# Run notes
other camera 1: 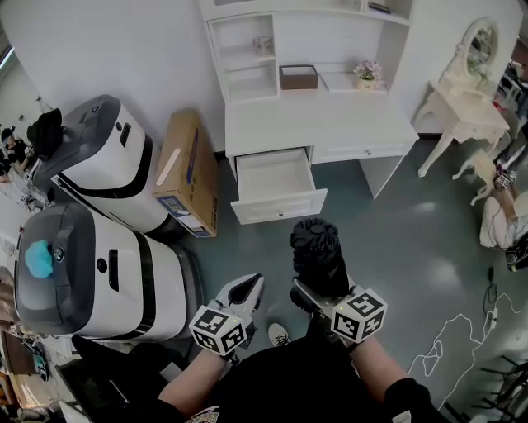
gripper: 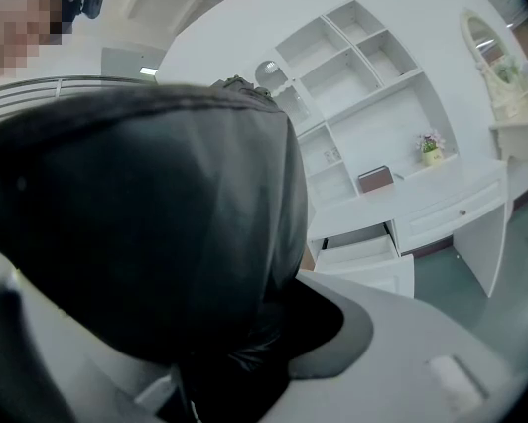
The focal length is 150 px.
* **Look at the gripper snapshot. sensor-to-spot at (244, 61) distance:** 96.2 centimeters
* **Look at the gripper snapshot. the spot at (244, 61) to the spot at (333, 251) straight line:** 163.2 centimeters
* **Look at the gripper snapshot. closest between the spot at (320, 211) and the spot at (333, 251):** the spot at (333, 251)
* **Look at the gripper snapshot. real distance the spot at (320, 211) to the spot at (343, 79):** 93.0 centimeters
